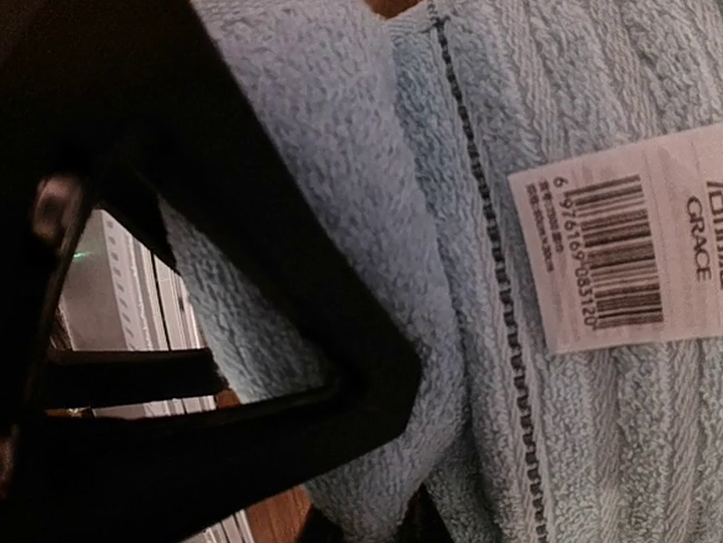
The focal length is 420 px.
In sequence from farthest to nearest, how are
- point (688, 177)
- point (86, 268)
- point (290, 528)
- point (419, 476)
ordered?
point (86, 268), point (290, 528), point (419, 476), point (688, 177)

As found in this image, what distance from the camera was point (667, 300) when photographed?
6.1cm

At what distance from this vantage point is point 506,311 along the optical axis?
0.08 metres

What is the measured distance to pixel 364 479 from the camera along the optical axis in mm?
70

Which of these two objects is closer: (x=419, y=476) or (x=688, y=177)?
(x=688, y=177)

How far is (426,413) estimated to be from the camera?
76 millimetres

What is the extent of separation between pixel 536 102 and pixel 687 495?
0.09 m

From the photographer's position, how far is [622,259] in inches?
2.57

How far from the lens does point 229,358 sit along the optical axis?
6.6 cm

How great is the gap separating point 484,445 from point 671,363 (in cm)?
4.3

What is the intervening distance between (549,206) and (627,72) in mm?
29

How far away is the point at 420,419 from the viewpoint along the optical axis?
75 millimetres

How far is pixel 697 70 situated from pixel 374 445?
0.08 metres

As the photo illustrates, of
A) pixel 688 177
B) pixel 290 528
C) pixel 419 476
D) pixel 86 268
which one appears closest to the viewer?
pixel 688 177

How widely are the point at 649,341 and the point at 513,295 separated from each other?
29 mm

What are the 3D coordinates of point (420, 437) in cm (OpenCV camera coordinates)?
(1.1, 3.1, 7.5)

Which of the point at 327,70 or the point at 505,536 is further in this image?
the point at 505,536

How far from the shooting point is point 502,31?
69 millimetres

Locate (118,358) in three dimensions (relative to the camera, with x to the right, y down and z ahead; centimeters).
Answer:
(-5.5, 1.9, 8.2)

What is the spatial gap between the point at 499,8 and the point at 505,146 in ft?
0.09

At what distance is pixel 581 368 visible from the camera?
7.4cm

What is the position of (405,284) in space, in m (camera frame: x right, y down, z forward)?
(0.008, 0.002, 0.074)

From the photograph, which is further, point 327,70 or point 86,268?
point 86,268
